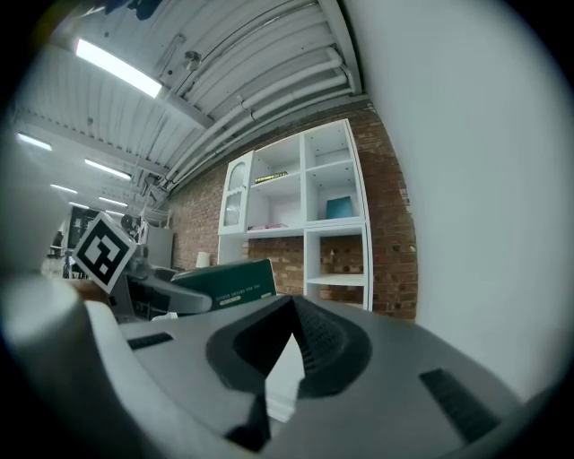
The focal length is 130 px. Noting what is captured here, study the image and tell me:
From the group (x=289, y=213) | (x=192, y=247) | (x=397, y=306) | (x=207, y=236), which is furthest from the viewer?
(x=192, y=247)

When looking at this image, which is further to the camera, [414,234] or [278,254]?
[278,254]

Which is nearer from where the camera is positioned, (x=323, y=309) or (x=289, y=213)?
(x=323, y=309)

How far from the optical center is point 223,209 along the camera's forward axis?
99.2 centimetres

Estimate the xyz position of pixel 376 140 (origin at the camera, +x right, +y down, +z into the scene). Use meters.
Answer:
(0.678, -0.689, 0.844)

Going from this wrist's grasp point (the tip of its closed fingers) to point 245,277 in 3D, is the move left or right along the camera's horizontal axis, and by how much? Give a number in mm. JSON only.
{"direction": "left", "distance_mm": 61}

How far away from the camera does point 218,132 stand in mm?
1587

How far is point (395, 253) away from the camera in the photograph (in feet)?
2.27

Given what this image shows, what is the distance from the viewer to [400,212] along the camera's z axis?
71.2cm

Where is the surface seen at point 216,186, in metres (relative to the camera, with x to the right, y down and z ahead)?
(-1.036, -0.589, 1.752)

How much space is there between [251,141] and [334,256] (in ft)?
5.63

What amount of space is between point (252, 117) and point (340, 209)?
1.35 metres

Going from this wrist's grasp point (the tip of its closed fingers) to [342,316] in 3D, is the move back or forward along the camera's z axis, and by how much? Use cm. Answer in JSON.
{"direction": "back", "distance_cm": 3.8}

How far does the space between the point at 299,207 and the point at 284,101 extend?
1.07m

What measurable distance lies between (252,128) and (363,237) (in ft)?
5.39

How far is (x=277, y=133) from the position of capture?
4.488 feet

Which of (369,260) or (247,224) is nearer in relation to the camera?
(369,260)

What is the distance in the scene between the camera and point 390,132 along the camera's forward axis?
734 millimetres

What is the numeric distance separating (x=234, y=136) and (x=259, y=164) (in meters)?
1.00

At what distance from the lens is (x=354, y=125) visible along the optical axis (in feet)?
3.10

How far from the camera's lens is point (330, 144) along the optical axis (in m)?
0.86

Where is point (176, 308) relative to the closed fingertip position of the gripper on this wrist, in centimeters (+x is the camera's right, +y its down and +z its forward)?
(-12.6, 4.2, 1.1)

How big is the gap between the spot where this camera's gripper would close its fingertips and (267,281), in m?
0.12

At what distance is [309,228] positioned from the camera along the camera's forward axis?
650 millimetres

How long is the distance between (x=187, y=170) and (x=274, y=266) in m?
2.42

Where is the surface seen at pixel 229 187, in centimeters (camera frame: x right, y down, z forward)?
(-48.9, -32.8, 102.3)

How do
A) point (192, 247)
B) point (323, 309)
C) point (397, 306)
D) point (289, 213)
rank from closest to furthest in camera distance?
point (323, 309)
point (397, 306)
point (289, 213)
point (192, 247)
